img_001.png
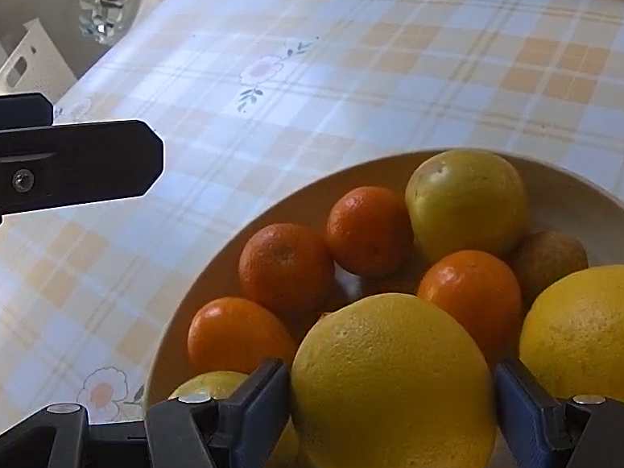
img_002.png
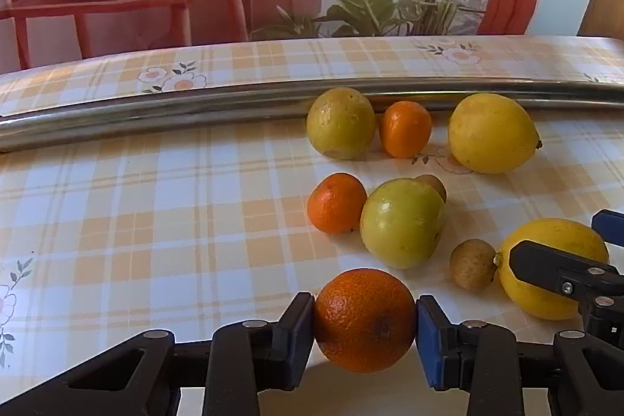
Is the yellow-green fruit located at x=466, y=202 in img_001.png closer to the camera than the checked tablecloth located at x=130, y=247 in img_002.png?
yes
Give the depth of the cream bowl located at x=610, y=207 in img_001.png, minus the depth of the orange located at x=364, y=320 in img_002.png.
12.0cm
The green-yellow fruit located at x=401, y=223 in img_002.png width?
approx. 5.0cm
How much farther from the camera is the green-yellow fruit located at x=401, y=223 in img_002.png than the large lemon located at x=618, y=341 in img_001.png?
8.6cm
